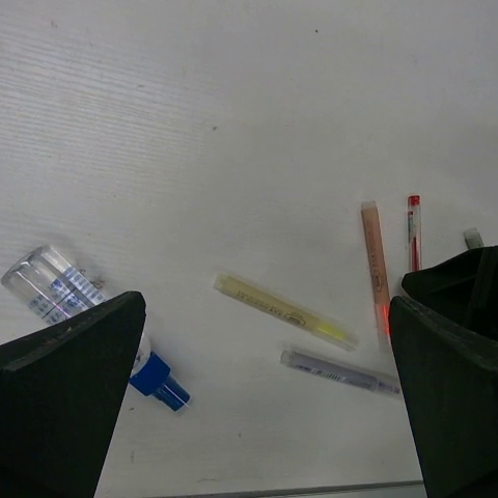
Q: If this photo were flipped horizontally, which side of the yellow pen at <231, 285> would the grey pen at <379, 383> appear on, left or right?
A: left
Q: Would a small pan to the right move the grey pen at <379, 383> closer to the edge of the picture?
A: no
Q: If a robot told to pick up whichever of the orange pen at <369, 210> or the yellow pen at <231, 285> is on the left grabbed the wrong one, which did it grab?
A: the orange pen
